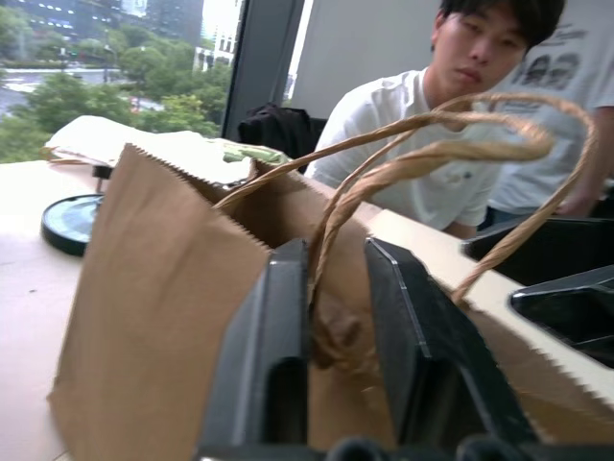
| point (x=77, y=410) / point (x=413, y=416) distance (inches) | 7 |
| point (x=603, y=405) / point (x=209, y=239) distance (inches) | 5 |
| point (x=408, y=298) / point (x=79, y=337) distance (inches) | 7 |
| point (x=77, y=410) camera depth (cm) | 18 |
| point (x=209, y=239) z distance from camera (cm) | 12 |
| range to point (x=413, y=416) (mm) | 66 |
